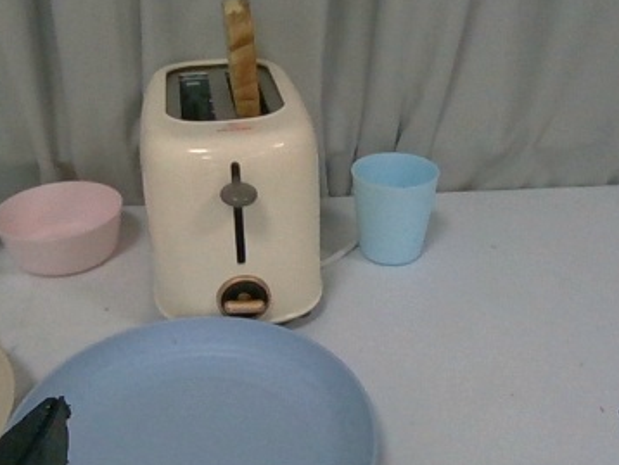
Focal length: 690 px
Query: Between point (462, 49) and point (287, 210), which is at greater depth?
[a] point (287, 210)
[b] point (462, 49)
Result: b
Query: Between point (566, 137) and the cream toaster seen at (234, 196), which is at greater depth?
[a] point (566, 137)
[b] the cream toaster seen at (234, 196)
Result: a
Query: Between point (241, 6) and point (256, 443), which is at greater depth?
[a] point (256, 443)
[b] point (241, 6)
Result: b
